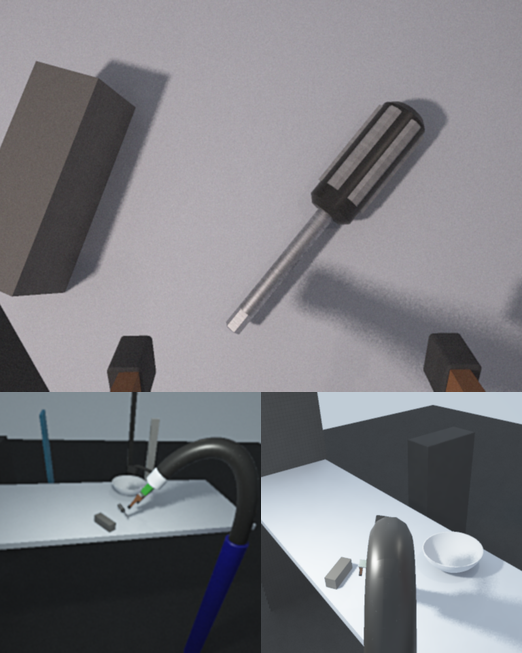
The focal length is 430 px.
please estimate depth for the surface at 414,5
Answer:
21.2 cm
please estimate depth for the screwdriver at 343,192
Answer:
18.0 cm
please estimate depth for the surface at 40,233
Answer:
19.0 cm
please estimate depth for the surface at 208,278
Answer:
20.8 cm
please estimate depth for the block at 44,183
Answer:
19.2 cm
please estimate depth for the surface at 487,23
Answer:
20.4 cm
